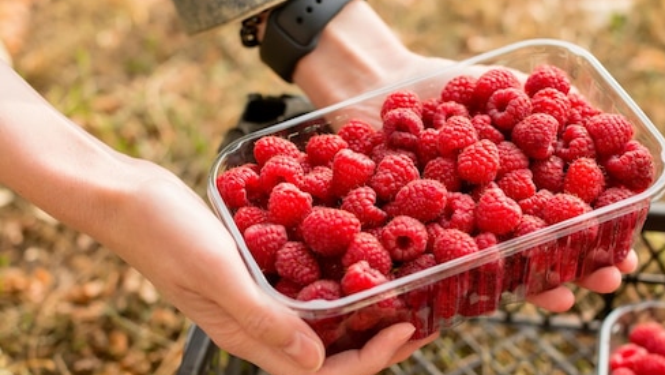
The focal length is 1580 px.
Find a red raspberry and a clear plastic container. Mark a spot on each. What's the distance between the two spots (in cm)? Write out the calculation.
Red raspberry: at (329, 231), depth ≈ 62.0 cm
Clear plastic container: at (487, 265), depth ≈ 63.1 cm
Offset in the image plane ≈ 6.4 cm
Depth offset = 63.1 − 62.0 = 1.1 cm
Distance = √(offset in the image plane² + depth offset²) = √(6.4² + 1.1²) = 6.5 cm
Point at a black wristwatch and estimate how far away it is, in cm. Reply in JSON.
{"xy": [299, 25], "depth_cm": 77.6}
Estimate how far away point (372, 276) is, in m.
0.611
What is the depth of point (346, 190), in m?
0.647
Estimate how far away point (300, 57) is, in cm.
78.2
